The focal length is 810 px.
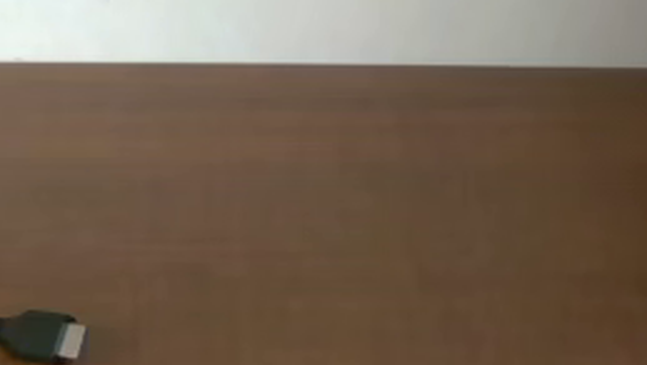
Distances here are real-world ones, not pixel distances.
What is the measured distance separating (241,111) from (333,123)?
0.064m

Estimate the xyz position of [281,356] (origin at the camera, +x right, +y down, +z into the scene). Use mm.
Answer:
(-19, 75, 353)

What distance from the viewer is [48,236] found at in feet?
1.366

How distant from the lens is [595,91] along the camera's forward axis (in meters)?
0.617

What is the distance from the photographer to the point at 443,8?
61.9 cm

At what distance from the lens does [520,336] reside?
37.6cm

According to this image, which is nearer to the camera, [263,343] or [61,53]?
[263,343]

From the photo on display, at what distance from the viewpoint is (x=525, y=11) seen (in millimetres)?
626

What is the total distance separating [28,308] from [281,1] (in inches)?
12.69

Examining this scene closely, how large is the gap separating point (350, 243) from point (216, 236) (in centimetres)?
7.1

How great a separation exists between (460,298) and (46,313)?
193 mm

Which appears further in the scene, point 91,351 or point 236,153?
point 236,153

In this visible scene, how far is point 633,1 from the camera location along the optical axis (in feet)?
2.070

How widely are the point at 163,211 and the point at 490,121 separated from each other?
242 millimetres

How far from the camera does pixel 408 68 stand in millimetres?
635

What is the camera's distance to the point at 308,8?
608mm

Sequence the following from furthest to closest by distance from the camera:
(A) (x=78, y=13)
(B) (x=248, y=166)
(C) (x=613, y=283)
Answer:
(A) (x=78, y=13) → (B) (x=248, y=166) → (C) (x=613, y=283)

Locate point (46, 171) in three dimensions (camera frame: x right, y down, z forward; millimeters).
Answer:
(-165, -7, 471)

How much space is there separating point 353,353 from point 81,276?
0.138 meters

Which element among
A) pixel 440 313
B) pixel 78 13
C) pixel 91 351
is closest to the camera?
pixel 91 351

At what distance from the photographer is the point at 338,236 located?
43.4 centimetres

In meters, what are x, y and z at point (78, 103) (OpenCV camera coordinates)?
(-0.171, -0.055, 0.552)
